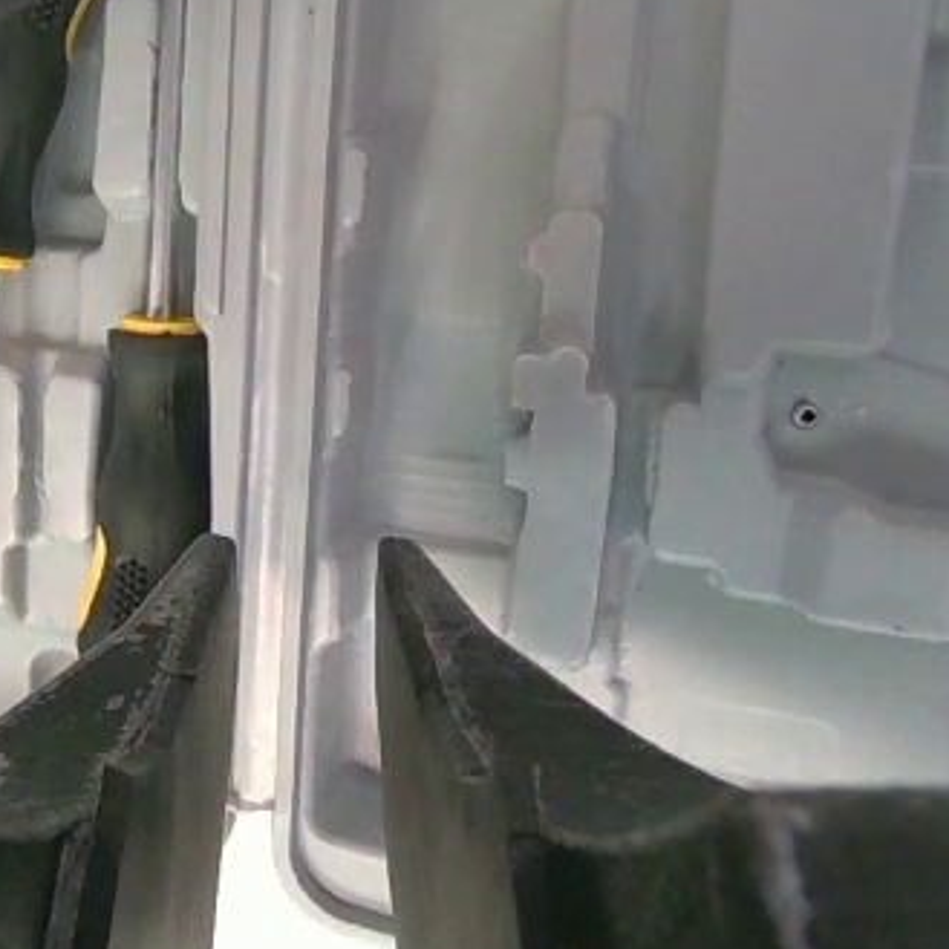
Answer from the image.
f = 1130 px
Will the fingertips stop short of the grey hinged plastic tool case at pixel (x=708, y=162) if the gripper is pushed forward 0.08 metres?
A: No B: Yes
A
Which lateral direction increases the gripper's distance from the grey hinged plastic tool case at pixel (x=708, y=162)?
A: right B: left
B
